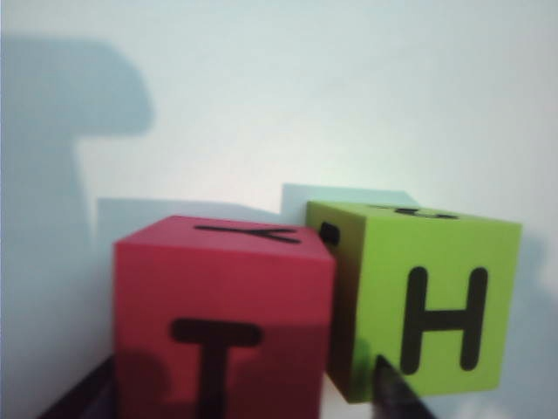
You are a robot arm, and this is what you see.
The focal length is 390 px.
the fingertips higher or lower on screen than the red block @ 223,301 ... lower
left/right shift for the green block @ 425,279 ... 4.7 centimetres right
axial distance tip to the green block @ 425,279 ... 2.2 centimetres
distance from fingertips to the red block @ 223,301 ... 2.0 centimetres
